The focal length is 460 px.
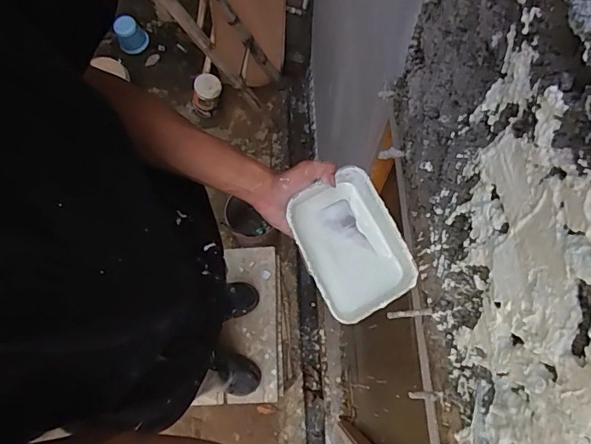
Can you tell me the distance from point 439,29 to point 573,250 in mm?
397

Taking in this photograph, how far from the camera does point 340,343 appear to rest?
2.790 m

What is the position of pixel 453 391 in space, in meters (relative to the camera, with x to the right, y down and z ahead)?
(0.215, 0.231, 0.625)

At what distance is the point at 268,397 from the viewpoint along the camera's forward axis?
1497 mm

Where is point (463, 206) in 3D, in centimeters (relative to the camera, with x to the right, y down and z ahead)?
(21.1, -2.0, 57.6)

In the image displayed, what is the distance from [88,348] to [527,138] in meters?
0.408

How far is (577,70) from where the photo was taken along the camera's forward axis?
1.148 feet

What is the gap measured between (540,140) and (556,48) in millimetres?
75

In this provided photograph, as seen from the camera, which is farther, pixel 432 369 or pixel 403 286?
pixel 432 369

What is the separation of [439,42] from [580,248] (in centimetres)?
39.1

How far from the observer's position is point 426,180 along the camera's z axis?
2.306ft

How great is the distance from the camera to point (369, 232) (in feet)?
2.005

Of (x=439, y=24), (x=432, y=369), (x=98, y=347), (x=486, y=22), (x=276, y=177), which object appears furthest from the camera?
(x=432, y=369)

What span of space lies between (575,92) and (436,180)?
12.68 inches

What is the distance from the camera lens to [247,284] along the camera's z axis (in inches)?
61.56

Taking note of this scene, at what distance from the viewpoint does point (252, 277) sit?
5.263 feet

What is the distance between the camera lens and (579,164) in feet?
1.128

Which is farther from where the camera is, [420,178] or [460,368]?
[420,178]

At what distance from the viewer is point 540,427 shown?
0.423 m

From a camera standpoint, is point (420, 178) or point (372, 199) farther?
point (420, 178)

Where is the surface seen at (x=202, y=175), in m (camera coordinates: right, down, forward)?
(-0.114, -0.057, 0.563)

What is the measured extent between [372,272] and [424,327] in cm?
20.5

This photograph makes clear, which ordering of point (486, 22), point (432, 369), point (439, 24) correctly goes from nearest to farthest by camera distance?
point (486, 22), point (439, 24), point (432, 369)
